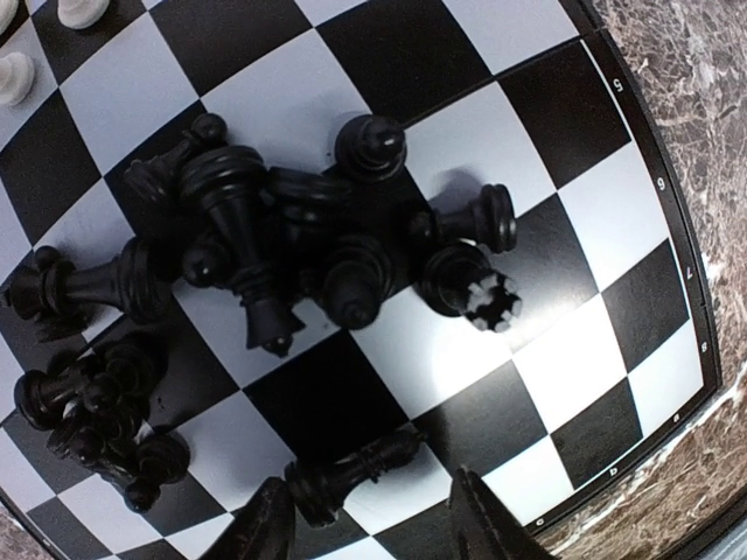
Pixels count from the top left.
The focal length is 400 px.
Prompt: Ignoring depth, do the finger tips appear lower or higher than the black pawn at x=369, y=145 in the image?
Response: The finger tips are lower in the image.

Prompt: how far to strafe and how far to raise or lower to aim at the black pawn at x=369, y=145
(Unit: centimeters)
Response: Shift 0.1 cm to the left and 8.1 cm up.

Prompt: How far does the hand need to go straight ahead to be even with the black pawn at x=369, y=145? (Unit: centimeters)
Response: 0.7 cm more.

